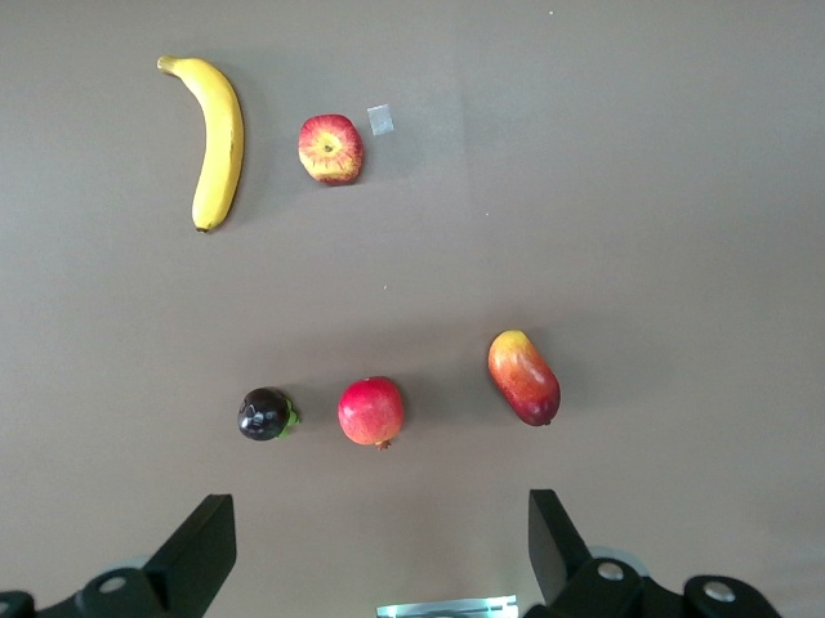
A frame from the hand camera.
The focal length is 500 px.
The red apple seen at <330, 147> is the target. How far do I shift sideways and vertically to align? -> Left: 0.079 m, up: 0.203 m.
Along the line the hand is pointing, how far ahead of the fingertips does the red apple seen at <330, 147> lie? -> ~0.369 m.
